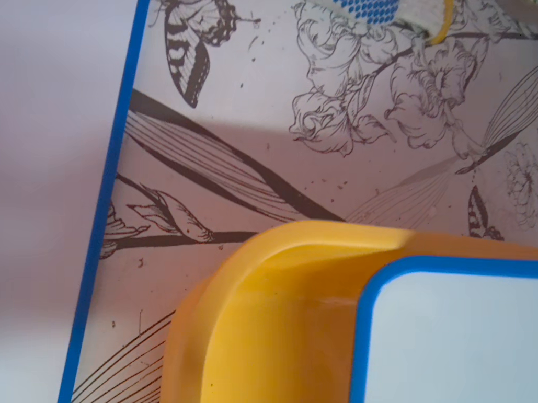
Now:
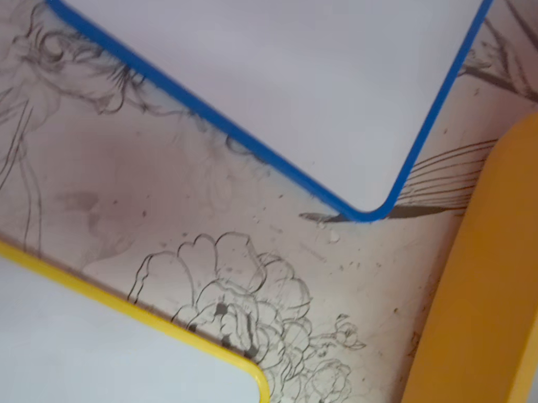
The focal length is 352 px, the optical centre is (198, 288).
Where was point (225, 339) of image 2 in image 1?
out of view
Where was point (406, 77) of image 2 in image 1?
[29, 289]
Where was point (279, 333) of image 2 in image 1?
out of view
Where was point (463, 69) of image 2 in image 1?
[112, 248]
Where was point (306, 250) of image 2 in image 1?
out of view
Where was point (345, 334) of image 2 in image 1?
out of view
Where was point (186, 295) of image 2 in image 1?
out of view
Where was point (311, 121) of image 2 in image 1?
out of view
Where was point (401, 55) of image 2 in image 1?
[12, 266]
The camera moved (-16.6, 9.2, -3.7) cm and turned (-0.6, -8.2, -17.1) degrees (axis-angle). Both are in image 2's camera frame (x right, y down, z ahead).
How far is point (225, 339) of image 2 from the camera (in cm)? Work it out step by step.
Match in image 1: out of view, so can't triangulate
Depth: about 19.2 cm
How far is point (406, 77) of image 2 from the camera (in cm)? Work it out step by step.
Match in image 1: (29, 289)
Lens distortion: small, but non-square pixels can throw off triangulation
Depth: about 19.9 cm
